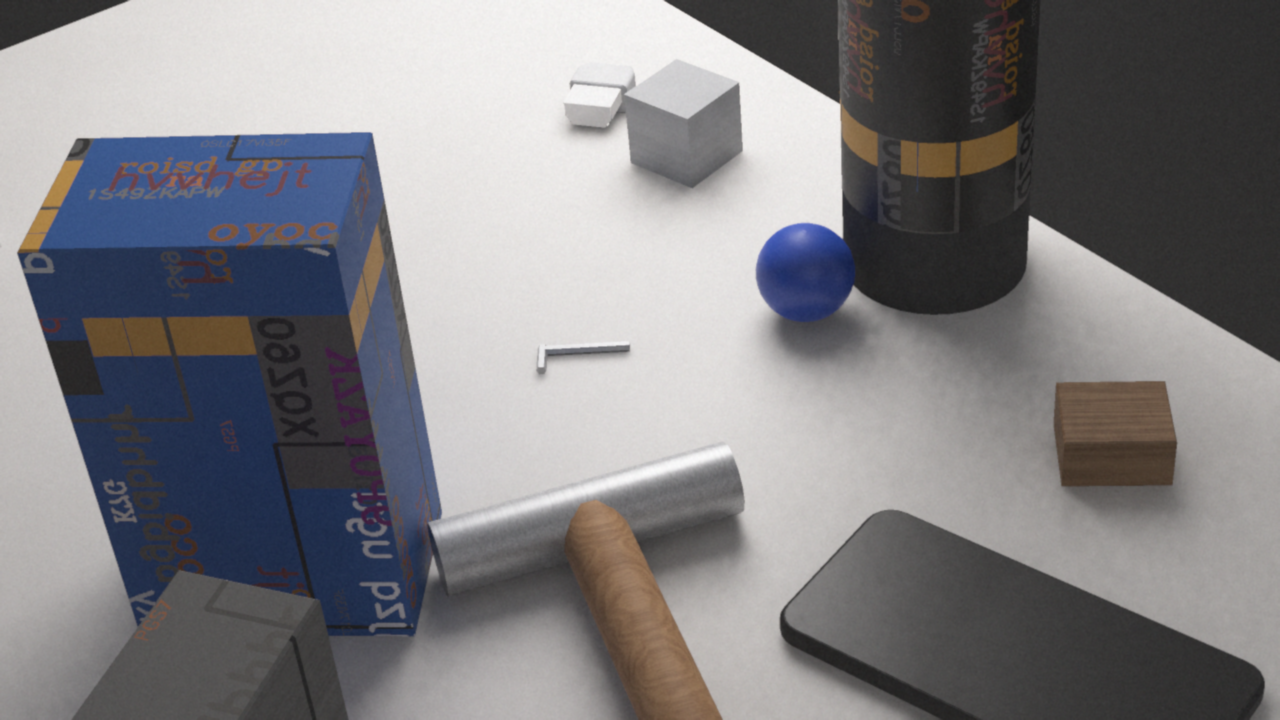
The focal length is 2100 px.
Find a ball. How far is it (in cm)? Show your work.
Location: (805, 272)
Edge pixels: (770, 307), (840, 237)
Apparent size = √((840 - 770)² + (307 - 237)²) = 99 px
True size ≈ 3.9 cm
Distance = focal length · true size / apparent size = 2100 · 3.9 / 99 = 82.7 cm
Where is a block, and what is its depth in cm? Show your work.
Location: (1114, 433)
Edge pixels: (1054, 433), (1175, 433)
Apparent size = 1175 - 1054 = 121 px
True size ≈ 4.2 cm
Distance = focal length · true size / apparent size = 2100 · 4.2 / 121 = 72.9 cm
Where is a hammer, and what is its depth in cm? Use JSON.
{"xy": [606, 561], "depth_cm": 71.2}
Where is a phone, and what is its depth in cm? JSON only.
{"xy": [1000, 636], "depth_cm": 69.4}
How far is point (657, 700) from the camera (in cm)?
66.3
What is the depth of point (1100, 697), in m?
0.671
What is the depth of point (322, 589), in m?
0.714
